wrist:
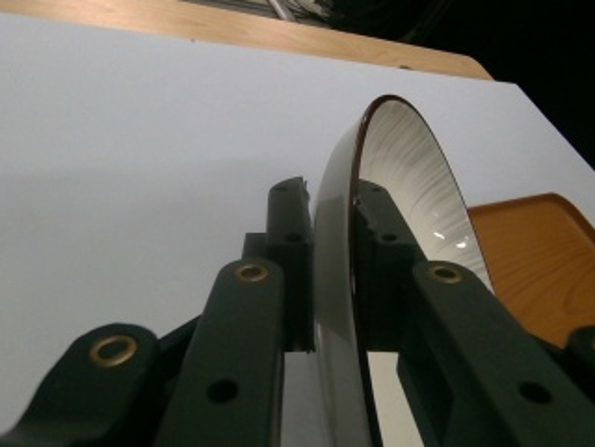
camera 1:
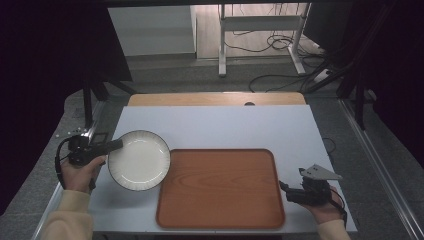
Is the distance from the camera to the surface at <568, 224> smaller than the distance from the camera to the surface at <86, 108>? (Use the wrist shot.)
no
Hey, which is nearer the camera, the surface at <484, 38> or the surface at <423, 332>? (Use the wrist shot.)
The surface at <423, 332> is in front.
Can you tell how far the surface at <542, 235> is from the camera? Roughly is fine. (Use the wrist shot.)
43 cm.
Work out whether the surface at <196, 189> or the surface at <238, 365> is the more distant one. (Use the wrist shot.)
The surface at <196, 189> sits farther back.
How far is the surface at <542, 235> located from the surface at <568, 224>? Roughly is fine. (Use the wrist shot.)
It's about 7 cm.
